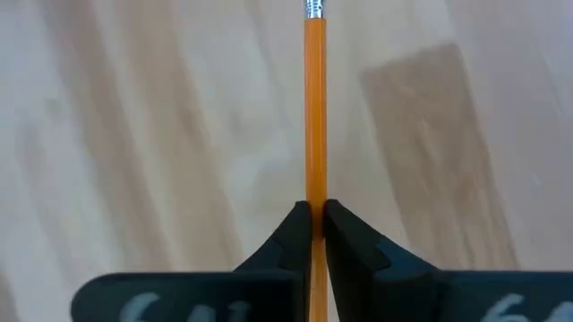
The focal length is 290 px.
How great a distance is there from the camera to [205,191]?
16.1 cm

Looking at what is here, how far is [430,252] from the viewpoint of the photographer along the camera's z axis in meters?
0.139

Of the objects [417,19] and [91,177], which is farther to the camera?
[91,177]

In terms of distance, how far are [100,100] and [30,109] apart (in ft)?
0.174

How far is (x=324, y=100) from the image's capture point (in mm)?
100

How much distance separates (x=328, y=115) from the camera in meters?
0.143

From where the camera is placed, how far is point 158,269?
6.76 inches

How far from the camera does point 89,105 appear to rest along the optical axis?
0.172 meters

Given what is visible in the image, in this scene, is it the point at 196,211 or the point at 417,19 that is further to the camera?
the point at 196,211

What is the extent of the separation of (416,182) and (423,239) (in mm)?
28

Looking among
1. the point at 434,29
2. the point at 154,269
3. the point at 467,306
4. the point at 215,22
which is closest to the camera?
the point at 467,306

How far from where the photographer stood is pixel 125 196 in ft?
0.565

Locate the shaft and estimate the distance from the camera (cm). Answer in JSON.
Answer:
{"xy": [315, 193], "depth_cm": 10.0}

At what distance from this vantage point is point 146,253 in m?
0.172

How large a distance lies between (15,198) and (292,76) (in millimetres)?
200

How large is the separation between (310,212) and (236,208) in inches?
2.87

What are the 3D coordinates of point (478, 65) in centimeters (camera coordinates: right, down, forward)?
(8.4, -4.4, 12.8)

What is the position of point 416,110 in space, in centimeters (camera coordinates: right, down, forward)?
(5.9, -2.5, 13.5)
